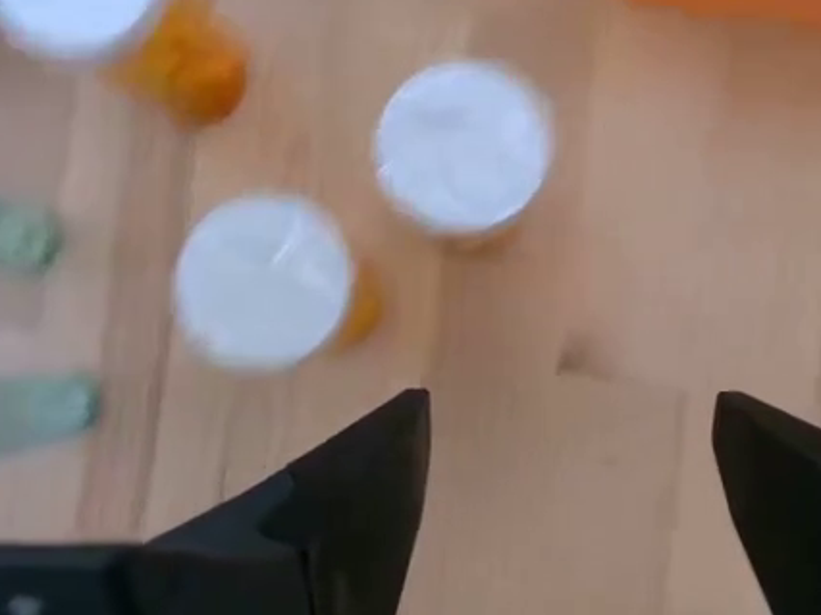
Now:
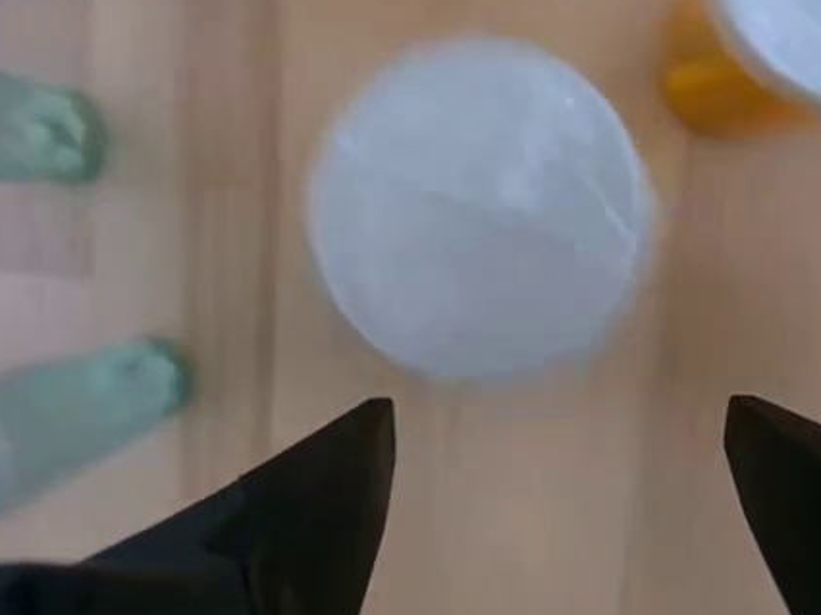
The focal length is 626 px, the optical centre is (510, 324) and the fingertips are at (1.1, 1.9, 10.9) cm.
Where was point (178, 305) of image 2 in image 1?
[95, 350]
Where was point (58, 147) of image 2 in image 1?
[28, 245]
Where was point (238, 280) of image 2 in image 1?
[142, 333]
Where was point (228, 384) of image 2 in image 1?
[127, 408]
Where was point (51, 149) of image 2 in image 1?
[22, 246]
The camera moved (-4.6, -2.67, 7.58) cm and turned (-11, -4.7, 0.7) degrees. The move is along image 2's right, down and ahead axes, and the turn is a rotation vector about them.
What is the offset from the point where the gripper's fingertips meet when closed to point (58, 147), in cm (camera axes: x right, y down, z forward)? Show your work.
Match in image 1: (28, 245)
Lens distortion: small, but the point shifts too little to triangulate reliably
Estimated depth ≈ 13.9 cm
Right of the camera ≈ -10.2 cm
Down from the camera ≈ -4.0 cm
Offset = (right, down, depth) − fingertips = (-10.2, -4.0, 13.9) − (1.1, 1.9, 10.9) = (-11.3, -5.9, 3.0) cm
If I closed now, would that point be between the fingertips? no
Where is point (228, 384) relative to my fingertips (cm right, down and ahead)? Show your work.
Match in image 1: (127, 408)
Lens distortion: small
With the camera's turn undone = (127, 408) rotated by (11, 4.7, -0.7) degrees = (197, 290)
Disparity in y = 290 − 384 = -94 px
Pixels from centre = 290 − 324 = -34 px
Depth = (focal length × move down − pixels from centre × move ahead) / disparity = (626 × (-2.67) − (-34) × 7.58) / (-94) = (-1671.42 − (-257.72)) / (-94) = -1413.7 / (-94) = 15.0 cm
Right of the camera = (x − centre x) × depth / focal length = (228 − 510) × 15.0 / 626 = -6.8 cm
Down from the camera = (y − centre y) × depth / focal length = (384 − 324) × 15.0 / 626 = 1.4 cm
Offset = (right, down, depth) − fingertips = (-6.8, 1.4, 15.0) − (1.1, 1.9, 10.9) = (-7.9, -0.5, 4.1) cm
If I closed now, would that point be between the fingertips? no
